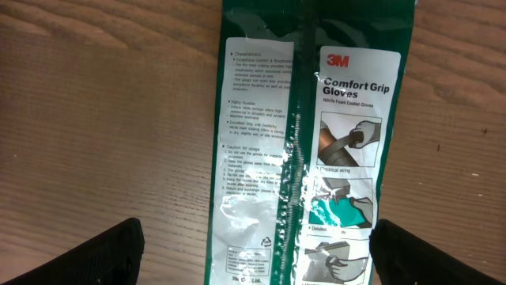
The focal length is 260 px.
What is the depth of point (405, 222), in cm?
21.1
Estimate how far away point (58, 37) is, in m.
0.196
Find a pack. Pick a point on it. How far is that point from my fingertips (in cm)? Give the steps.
Where the fingertips would meet: at (252, 233), depth ≈ 9.5 cm
Pack: at (313, 52), depth ≈ 18.1 cm
Forward = object depth − fingertip depth = 18.1 − 9.5 = 8.6 cm
Right of the fingertips ≈ 4.2 cm
Down from the fingertips ≈ -9.7 cm
Distance = √(forward² + right² + down²) = √(8.6² + 4.2² + (-9.7)²) = 13.6 cm
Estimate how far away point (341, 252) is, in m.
0.197
